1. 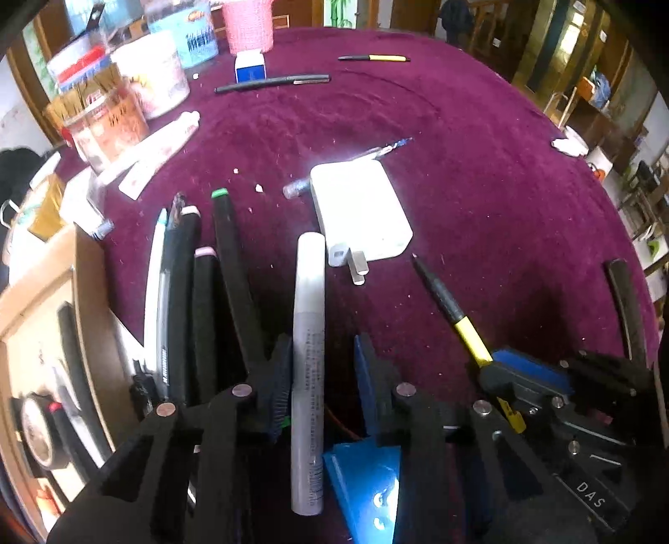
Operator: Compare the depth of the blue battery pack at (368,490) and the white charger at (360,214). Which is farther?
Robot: white charger
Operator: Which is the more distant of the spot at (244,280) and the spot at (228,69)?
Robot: spot at (228,69)
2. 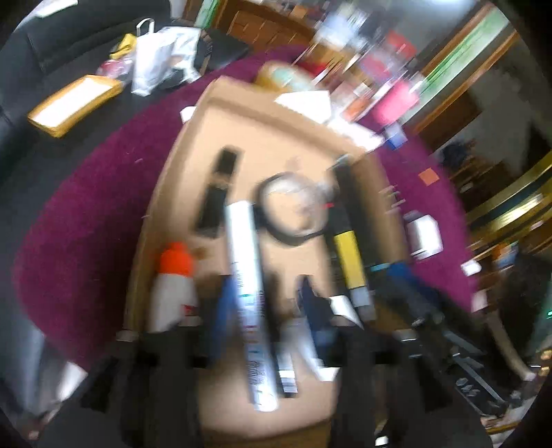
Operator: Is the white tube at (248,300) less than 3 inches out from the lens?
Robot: no
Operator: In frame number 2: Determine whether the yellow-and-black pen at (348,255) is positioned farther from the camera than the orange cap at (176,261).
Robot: yes
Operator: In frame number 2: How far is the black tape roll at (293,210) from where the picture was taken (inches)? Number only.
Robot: 6.9
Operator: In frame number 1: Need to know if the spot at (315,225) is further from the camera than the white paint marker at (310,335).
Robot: yes
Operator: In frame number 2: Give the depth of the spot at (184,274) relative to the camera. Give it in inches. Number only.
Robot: 4.1
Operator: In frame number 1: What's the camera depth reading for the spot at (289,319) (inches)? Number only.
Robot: 5.3
